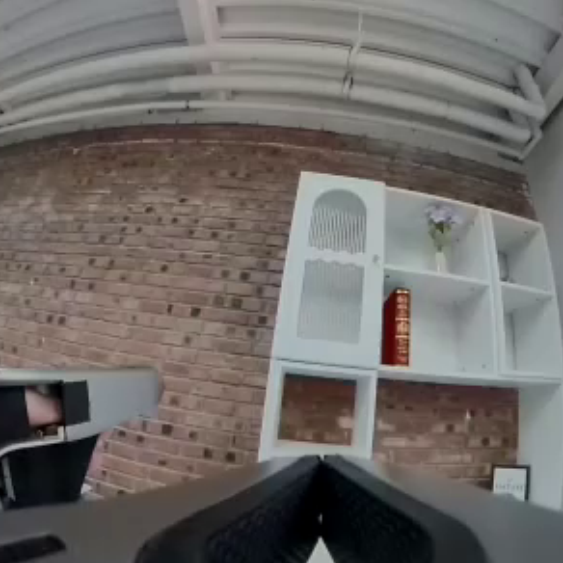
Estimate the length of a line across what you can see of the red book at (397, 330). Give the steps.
Real size ≈ 25.3 cm
Edge pixels: (397, 288), (397, 365)
Size in pixels = 365 - 288 = 77 px
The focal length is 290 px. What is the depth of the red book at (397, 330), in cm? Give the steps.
Depth = focal length * real size / size in pixels = 290 * 25.3 / 77 = 95.3 cm
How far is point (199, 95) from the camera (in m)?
1.289
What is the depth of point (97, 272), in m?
1.149
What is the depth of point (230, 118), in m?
1.435
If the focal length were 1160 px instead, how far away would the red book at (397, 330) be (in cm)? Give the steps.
Depth = focal length * real size / size in pixels = 1160 * 25.3 / 77 = 381.1 cm
